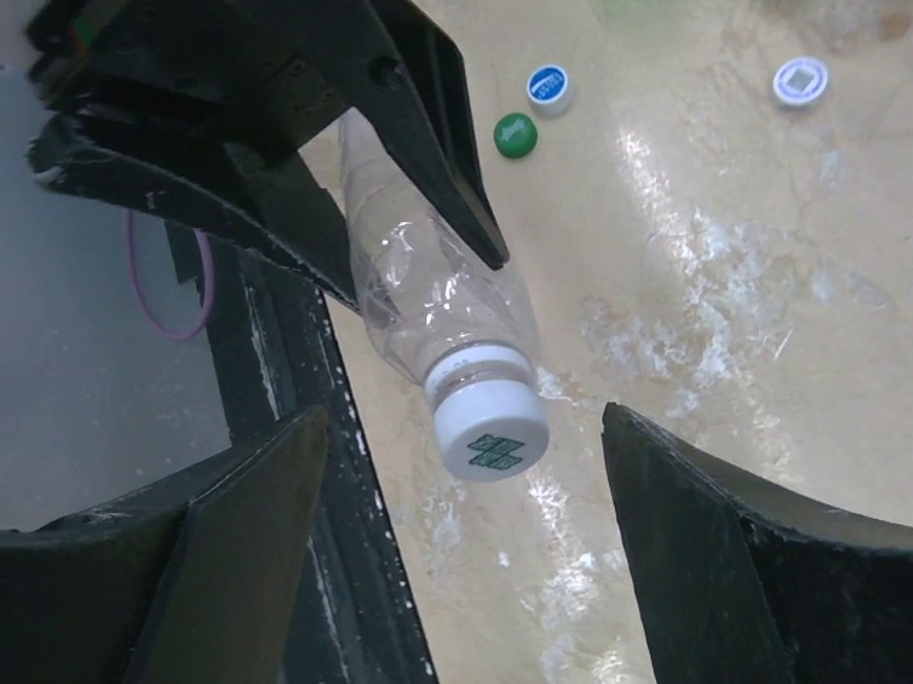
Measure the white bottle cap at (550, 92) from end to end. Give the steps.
Actual span: about 3.3 cm
Endpoints: (542, 67), (557, 113)
Span in pixels = sqrt((557 - 542)^2 + (113 - 67)^2) = 48 px
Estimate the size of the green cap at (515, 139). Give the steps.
Actual span: about 3.0 cm
Endpoints: (515, 113), (515, 157)
Span in pixels = 157 - 113 = 44 px
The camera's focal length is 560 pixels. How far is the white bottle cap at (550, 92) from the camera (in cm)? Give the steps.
Distance = focal length * actual span / span in pixels = 560 * 3.3 / 48 = 38.5 cm
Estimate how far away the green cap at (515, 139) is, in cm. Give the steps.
Distance = focal length * actual span / span in pixels = 560 * 3.0 / 44 = 38.2 cm
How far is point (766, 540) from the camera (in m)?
0.068
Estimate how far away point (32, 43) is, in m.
0.130
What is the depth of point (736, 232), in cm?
34.1
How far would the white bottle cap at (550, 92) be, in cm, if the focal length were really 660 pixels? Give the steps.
Distance = focal length * actual span / span in pixels = 660 * 3.3 / 48 = 45.4 cm
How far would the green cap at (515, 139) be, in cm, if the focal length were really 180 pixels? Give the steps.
Distance = focal length * actual span / span in pixels = 180 * 3.0 / 44 = 12.3 cm
